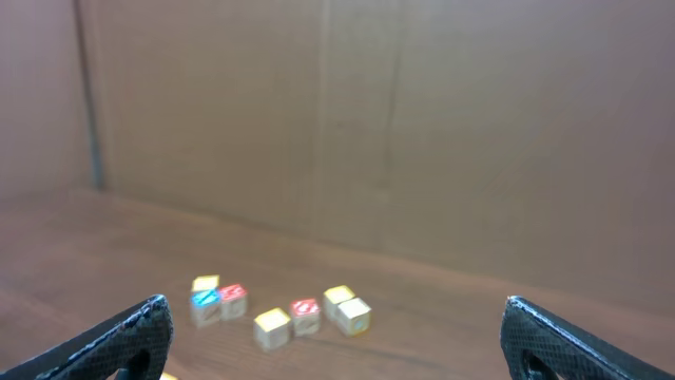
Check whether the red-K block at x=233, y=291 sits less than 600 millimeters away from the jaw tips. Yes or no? Yes
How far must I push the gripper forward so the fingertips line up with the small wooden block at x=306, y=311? ~251 millimeters
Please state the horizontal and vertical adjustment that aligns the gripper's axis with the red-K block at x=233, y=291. 137 millimeters to the left and 244 millimeters down
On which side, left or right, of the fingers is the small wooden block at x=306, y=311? Left
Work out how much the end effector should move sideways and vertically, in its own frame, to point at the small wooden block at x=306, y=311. 37 millimeters to the left and 245 millimeters down
